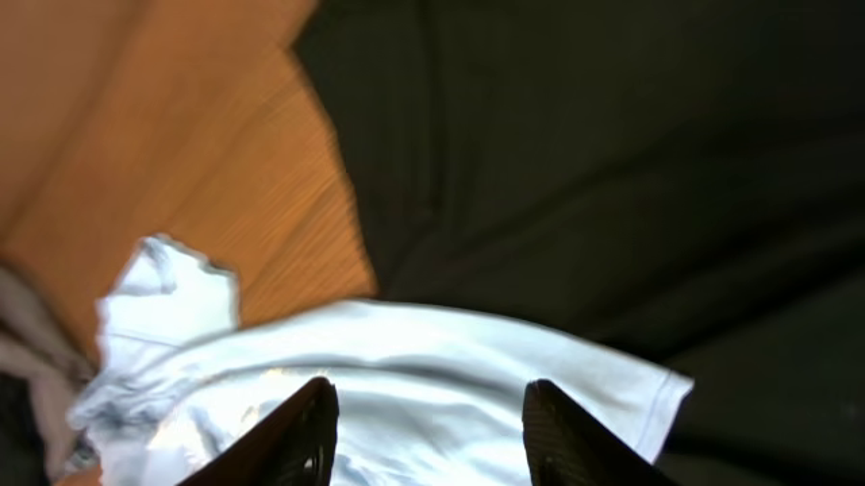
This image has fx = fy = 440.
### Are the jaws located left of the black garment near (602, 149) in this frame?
yes

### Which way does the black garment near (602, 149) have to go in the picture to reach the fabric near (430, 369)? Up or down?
down

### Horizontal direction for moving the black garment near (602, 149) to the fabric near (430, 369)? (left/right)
left

